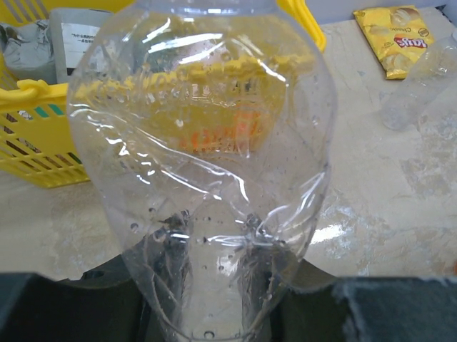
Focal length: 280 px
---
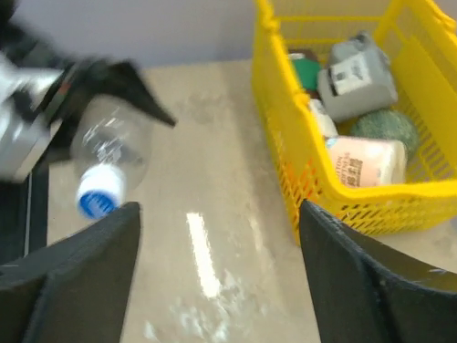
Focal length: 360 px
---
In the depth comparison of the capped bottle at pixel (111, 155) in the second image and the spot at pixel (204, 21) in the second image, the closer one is the capped bottle at pixel (111, 155) in the second image.
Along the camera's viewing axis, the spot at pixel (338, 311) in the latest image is ten centimetres out.
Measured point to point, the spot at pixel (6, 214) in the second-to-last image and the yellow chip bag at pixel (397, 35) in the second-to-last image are eighty-seven centimetres apart.
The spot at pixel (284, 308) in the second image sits fifty-five centimetres from the camera.
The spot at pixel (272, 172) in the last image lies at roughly sixty-nine centimetres from the camera.
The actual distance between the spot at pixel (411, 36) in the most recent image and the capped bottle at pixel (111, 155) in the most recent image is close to sixty-three centimetres.
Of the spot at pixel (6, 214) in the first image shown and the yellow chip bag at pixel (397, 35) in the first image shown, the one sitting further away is the yellow chip bag at pixel (397, 35) in the first image shown.
